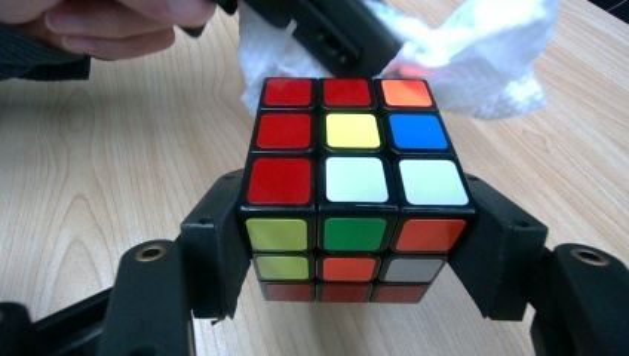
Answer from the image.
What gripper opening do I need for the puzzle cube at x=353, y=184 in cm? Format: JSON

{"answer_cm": 4.8}

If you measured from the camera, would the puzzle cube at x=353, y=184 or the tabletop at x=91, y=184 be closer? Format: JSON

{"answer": "puzzle cube"}

